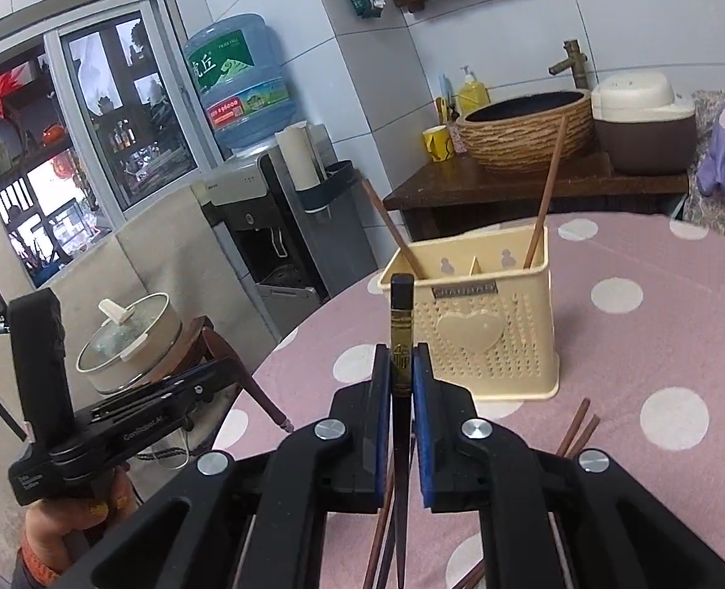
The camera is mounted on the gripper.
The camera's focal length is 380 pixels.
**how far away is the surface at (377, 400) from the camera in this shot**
9.0 centimetres

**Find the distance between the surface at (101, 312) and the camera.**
89.8 centimetres

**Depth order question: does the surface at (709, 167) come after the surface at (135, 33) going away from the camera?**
no

